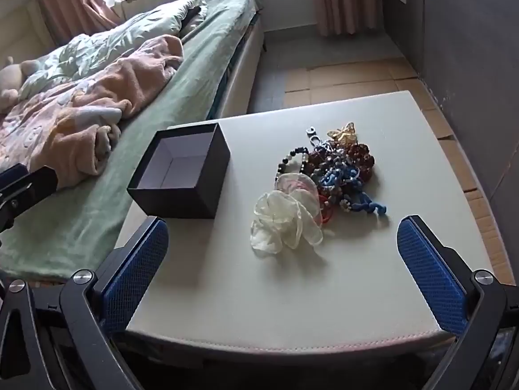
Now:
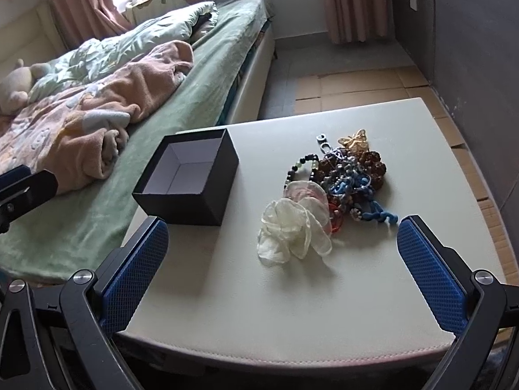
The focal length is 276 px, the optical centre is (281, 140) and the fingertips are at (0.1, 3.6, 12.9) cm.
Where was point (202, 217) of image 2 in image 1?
[196, 211]
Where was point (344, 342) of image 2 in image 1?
[338, 329]
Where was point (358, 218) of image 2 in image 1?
[348, 209]
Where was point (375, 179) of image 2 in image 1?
[363, 171]
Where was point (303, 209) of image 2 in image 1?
[294, 200]
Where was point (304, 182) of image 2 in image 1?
[294, 174]
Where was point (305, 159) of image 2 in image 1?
[295, 152]
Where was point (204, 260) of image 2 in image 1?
[199, 253]
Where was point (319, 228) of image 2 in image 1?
[310, 219]
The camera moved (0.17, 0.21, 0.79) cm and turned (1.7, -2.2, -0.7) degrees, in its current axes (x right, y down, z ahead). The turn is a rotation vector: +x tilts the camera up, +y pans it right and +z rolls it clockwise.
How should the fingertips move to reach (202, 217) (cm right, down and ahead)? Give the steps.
Same point in image 1: (196, 211)
Lens distortion: small
Without the rotation = (196, 211) rotated by (-1.7, 2.2, 0.7) degrees = (206, 218)
Parallax in x = 206 - 202 = 4 px, too small to triangulate
Depth ≈ 30.4 cm
Right of the camera ≈ -9.2 cm
Down from the camera ≈ 9.0 cm
Offset = (right, down, depth) - fingertips = (-9.2, 9.0, 30.4) - (0.1, 3.6, 12.9) = (-9.3, 5.4, 17.5) cm
Is that point where the fingertips would close? no
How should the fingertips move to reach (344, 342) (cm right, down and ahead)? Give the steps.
Same point in image 1: (338, 329)
Lens distortion: too large to triangulate
Depth ≈ 18.0 cm
Right of the camera ≈ 5.3 cm
Down from the camera ≈ 16.9 cm
Offset = (right, down, depth) - fingertips = (5.3, 16.9, 18.0) - (0.1, 3.6, 12.9) = (5.2, 13.3, 5.1) cm
Is that point where the fingertips would close? no
